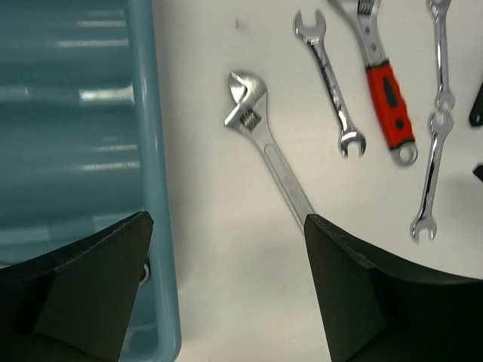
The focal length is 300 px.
[request] Is the gap between the fingertips and the long combination wrench at (440, 127) smaller than 0.2 m?
Options: No | Yes
[reply] No
[request] Forward distance along the approach axis, fingertips to the small spanner at (311, 35)?
Options: 0.161 m | 0.269 m
[reply] 0.269 m
[request] Say how far the tool tip is from the red-handled wrench at (359, 13).
Options: 0.694 m | 0.149 m | 1.499 m | 0.322 m
[reply] 0.322 m
